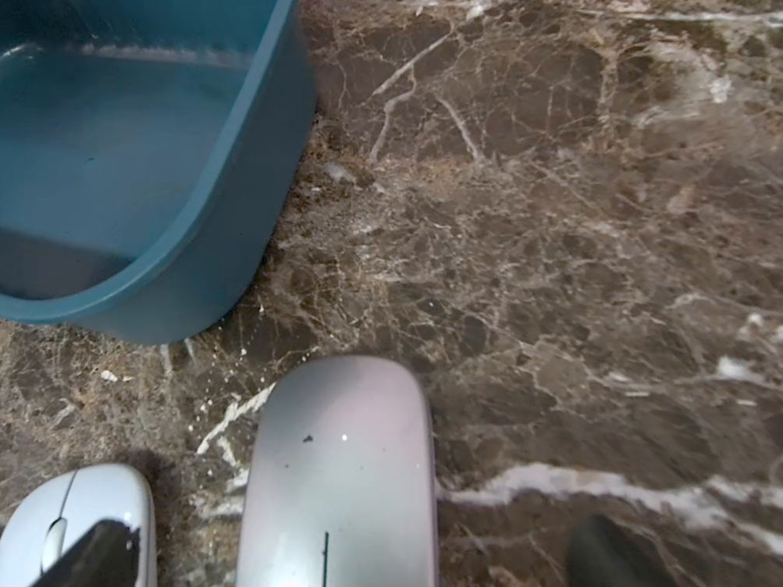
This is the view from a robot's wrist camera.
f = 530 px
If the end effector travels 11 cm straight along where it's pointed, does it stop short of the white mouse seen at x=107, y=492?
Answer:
no
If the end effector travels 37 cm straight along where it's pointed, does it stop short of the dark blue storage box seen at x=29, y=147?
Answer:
no
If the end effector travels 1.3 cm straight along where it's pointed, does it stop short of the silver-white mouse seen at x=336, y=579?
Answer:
yes
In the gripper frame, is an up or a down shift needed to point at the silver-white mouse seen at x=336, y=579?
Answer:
down
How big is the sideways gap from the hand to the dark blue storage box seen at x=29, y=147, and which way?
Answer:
17 cm to the left
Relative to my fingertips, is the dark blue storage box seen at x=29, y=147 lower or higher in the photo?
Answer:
higher
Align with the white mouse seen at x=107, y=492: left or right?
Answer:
left
